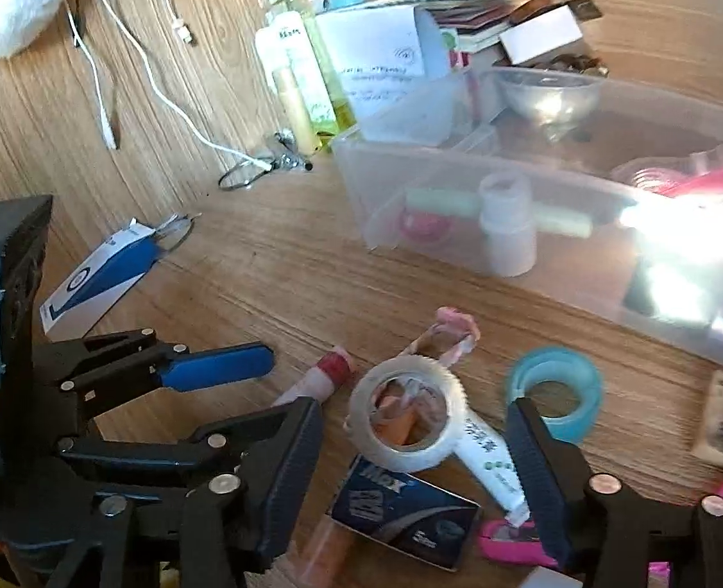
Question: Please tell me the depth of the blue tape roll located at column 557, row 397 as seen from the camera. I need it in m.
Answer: 0.145 m.

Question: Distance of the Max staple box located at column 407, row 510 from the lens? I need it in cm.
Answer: 11.9 cm.

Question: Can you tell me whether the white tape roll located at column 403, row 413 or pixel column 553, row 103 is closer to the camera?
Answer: The white tape roll located at column 403, row 413.

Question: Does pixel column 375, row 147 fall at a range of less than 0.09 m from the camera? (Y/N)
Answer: N.

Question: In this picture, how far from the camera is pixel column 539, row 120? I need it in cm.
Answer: 26.2 cm.

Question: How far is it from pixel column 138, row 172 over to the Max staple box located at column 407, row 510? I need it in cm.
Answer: 40.2 cm.

